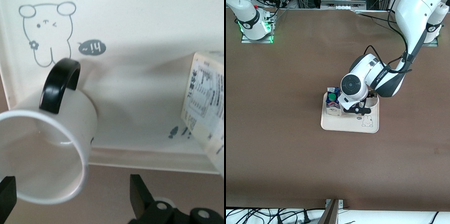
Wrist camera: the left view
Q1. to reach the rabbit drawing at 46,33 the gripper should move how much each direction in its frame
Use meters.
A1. 0.031 metres left / 0.134 metres up / 0.047 metres forward

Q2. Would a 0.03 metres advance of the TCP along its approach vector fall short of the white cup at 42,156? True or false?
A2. true

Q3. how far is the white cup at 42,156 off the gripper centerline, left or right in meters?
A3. 0.041 metres left

